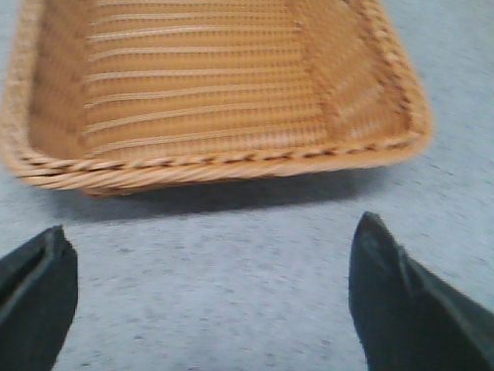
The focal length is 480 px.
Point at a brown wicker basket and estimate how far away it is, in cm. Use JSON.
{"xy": [207, 166], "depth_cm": 24.9}
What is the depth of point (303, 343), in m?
0.27
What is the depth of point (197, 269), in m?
0.29
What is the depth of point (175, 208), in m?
0.31
